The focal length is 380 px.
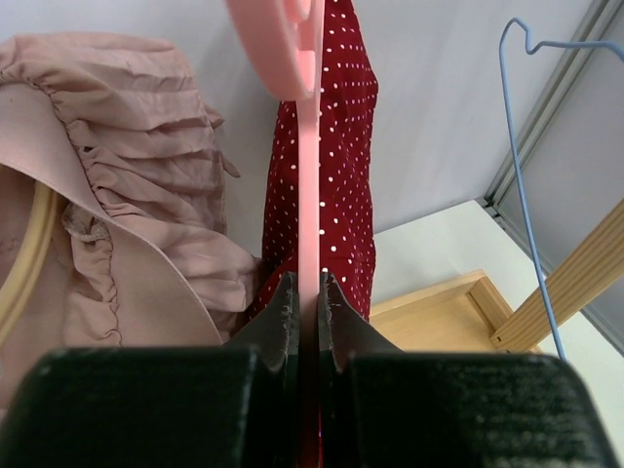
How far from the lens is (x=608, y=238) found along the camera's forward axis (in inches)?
14.76

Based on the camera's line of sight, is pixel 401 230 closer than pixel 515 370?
No

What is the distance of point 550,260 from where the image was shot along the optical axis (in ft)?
2.372

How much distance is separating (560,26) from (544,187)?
0.929 ft

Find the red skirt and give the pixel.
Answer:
(346, 146)

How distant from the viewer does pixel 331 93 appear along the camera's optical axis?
0.215m

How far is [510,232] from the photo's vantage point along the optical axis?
0.768m

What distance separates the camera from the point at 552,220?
71.9cm

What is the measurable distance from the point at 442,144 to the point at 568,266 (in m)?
0.279

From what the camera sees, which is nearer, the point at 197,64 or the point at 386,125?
the point at 197,64

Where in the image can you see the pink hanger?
(309, 146)

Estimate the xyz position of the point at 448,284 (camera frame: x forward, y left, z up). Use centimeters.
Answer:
(60.7, -21.3, -7.5)

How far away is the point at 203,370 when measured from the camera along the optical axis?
33mm

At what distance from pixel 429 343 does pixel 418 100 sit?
360 mm

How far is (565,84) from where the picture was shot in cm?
60.3

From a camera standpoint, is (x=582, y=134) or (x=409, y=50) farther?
(x=582, y=134)

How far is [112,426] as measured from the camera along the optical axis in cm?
3.0

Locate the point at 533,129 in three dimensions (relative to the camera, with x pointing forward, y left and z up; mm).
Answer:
(677, -391, 193)

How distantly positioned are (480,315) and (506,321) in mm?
69
